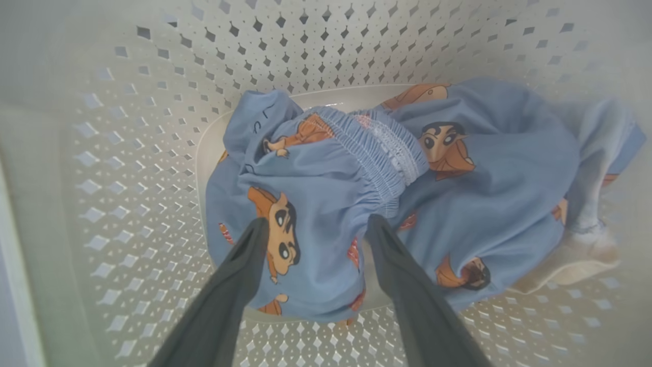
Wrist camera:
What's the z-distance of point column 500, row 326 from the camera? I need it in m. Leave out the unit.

0.162

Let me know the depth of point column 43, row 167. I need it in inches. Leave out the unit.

3.5

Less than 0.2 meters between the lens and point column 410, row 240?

Yes.

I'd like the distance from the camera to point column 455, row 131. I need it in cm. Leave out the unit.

14.2

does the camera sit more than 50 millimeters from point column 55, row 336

Yes.

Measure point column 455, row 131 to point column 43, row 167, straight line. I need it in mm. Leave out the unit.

187

